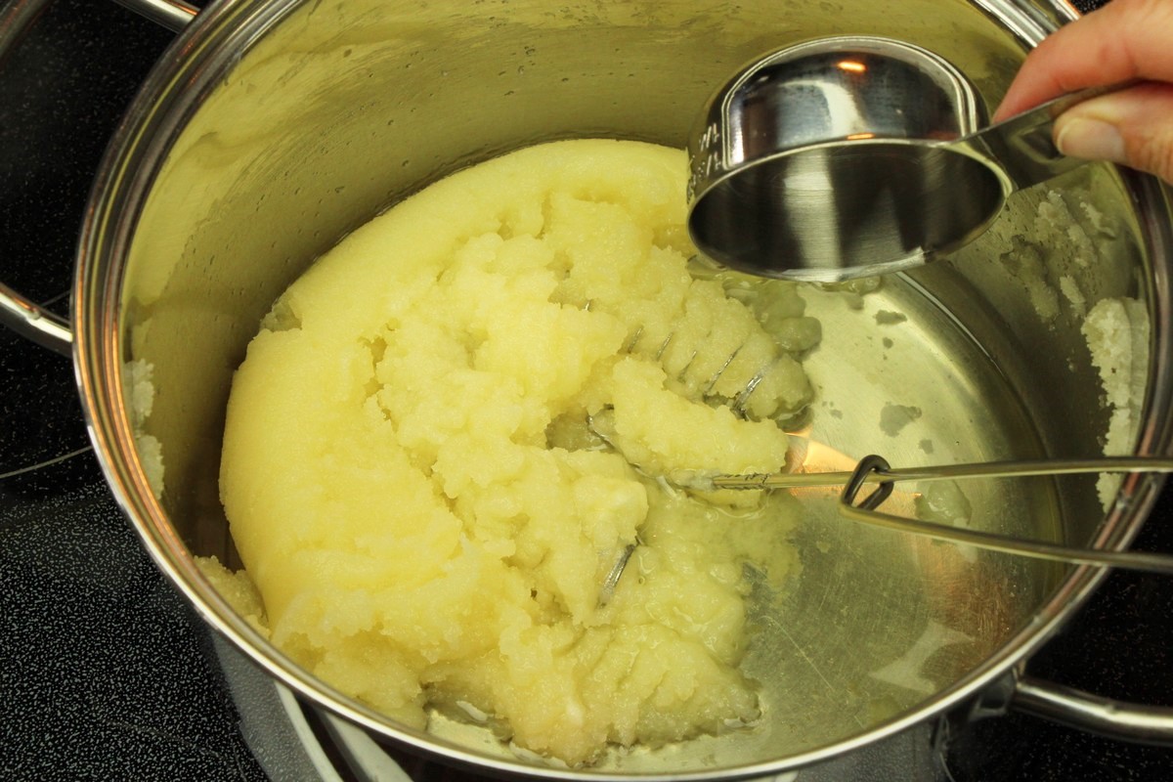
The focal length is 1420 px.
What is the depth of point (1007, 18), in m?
0.33
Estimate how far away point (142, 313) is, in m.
0.33
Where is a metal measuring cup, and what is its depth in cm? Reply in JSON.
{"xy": [857, 162], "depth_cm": 33.7}
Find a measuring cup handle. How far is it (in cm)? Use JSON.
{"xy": [1033, 140], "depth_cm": 31.1}
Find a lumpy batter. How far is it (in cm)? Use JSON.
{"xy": [508, 458], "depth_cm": 34.3}
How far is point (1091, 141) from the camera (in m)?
0.29
